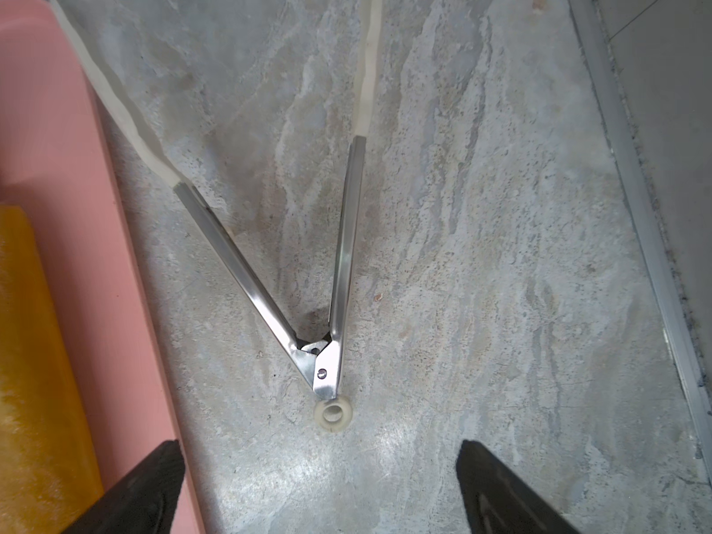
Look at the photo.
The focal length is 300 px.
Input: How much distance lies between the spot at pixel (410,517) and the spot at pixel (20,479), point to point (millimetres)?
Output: 218
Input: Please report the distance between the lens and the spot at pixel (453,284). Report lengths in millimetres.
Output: 206
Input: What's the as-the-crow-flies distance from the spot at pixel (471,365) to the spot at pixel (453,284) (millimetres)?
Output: 51
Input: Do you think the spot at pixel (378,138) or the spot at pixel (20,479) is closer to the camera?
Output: spot at pixel (20,479)
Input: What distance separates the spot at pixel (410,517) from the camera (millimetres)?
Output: 193
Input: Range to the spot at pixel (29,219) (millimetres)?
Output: 164
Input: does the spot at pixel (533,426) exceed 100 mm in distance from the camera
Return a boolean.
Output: true
